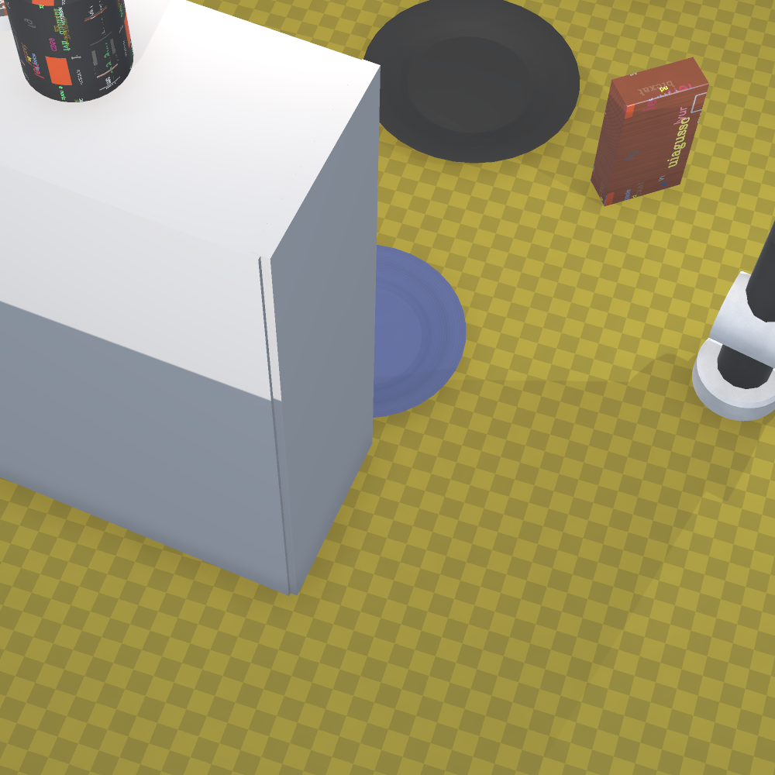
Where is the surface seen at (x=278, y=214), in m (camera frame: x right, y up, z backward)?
(-0.073, 0.116, -1.058)

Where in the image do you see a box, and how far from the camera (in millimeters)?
(648, 130), 1677 millimeters

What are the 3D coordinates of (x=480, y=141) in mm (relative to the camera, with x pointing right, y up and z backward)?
(107, 281, -1806)

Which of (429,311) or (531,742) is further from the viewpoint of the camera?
(429,311)

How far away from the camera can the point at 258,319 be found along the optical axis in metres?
1.106

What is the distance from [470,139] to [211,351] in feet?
2.363

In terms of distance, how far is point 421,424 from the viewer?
163.1 centimetres

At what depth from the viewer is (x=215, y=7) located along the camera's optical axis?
6.280ft

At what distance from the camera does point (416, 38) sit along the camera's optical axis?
188.3 cm

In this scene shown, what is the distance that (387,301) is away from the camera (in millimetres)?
1701

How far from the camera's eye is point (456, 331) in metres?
1.670

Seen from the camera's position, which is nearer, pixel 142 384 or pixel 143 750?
pixel 142 384

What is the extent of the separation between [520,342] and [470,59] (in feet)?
1.293

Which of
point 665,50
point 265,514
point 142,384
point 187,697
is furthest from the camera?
point 665,50

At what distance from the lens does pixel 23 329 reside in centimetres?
127.9

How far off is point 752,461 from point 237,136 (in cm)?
75.1

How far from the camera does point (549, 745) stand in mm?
1463

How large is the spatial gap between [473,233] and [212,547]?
0.482m
